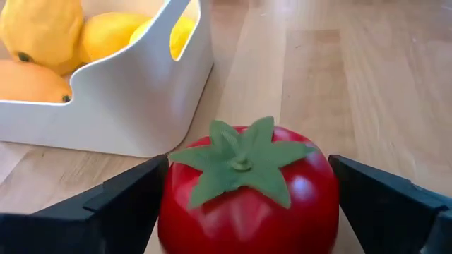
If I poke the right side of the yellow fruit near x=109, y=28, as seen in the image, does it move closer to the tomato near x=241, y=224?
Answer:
No.
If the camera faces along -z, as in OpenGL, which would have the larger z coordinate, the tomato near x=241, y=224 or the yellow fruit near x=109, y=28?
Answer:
The tomato.
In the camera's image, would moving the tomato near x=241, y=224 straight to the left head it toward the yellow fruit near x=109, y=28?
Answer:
Yes.
